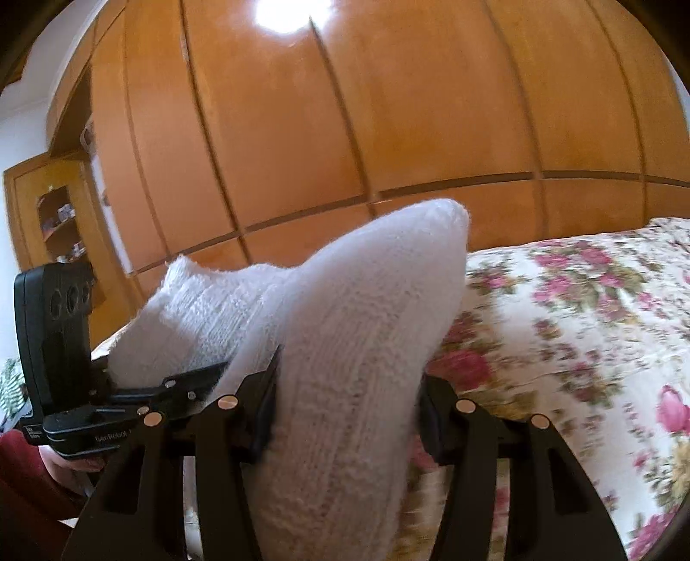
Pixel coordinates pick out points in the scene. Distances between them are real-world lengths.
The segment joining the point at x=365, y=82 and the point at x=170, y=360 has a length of 56.1cm.
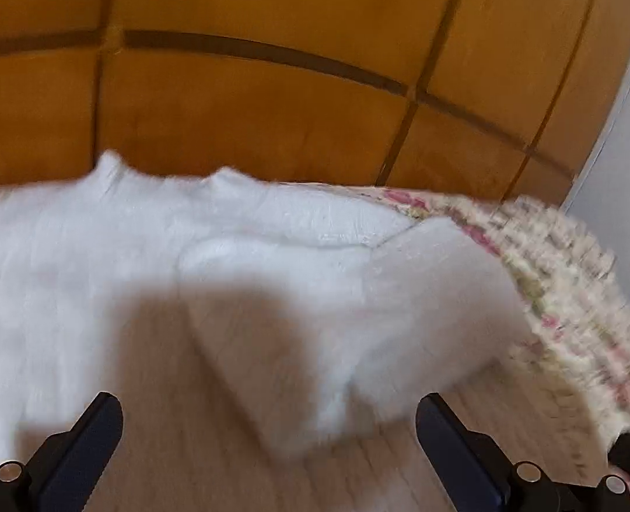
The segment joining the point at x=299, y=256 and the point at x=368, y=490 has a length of 15.2cm.
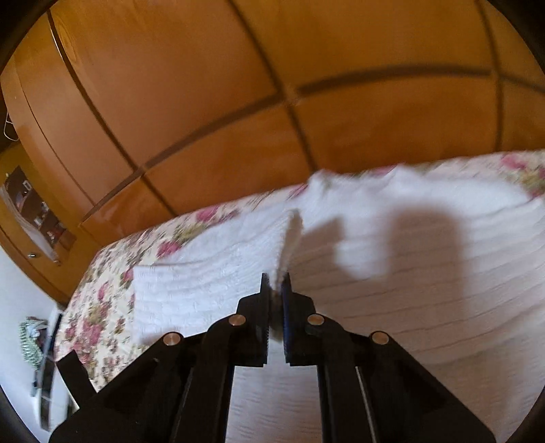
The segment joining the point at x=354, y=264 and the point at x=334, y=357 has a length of 13.3cm.
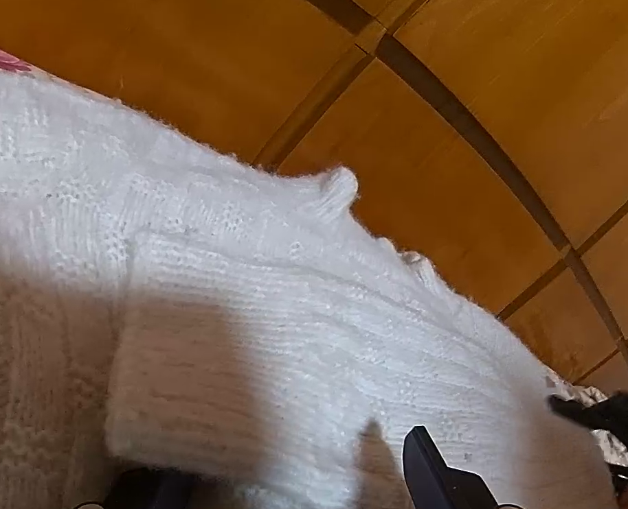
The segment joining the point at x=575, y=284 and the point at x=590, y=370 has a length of 33.6cm.
